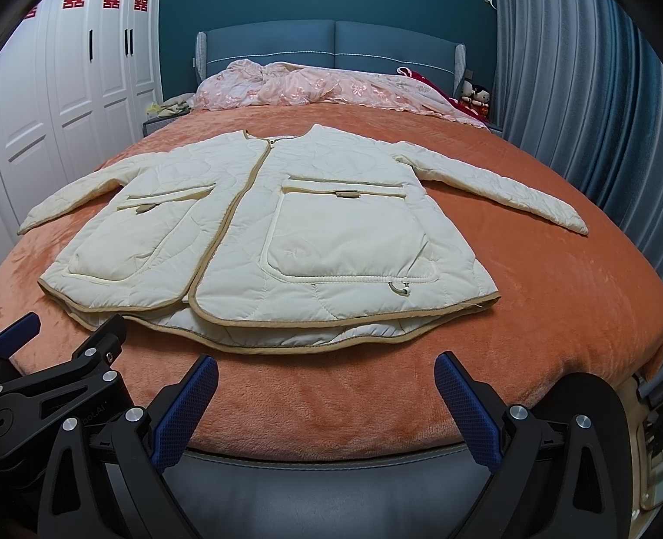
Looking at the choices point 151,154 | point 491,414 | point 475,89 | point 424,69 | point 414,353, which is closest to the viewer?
point 491,414

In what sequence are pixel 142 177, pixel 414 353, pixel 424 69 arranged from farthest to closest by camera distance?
pixel 424 69, pixel 142 177, pixel 414 353

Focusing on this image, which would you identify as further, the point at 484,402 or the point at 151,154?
the point at 151,154

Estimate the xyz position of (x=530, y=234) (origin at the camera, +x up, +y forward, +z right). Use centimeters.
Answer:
(5.9, 33.2, 30.9)

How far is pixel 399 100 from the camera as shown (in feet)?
4.136

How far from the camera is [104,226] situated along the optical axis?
24.2 cm

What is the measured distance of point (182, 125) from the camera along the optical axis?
0.902 metres

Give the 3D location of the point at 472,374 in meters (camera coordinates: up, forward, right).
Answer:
(-0.077, 0.169, 0.105)

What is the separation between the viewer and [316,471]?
0.136 metres

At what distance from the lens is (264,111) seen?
105.3 cm

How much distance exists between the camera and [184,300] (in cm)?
16.7

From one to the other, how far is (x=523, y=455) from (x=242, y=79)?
5.590 feet

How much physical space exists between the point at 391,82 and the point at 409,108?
8.43 inches

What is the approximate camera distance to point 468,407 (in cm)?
7.5

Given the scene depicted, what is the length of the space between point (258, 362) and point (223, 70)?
1.957 meters

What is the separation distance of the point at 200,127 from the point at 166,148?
24.9 centimetres

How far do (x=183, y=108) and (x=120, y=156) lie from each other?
43.88 inches

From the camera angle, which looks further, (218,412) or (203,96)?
(203,96)

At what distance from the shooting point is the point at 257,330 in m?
0.167

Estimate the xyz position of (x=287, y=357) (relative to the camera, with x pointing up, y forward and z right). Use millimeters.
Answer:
(-60, 175, -30)

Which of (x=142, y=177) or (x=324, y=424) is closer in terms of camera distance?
(x=324, y=424)

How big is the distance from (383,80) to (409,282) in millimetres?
1565

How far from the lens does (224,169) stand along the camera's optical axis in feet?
1.241
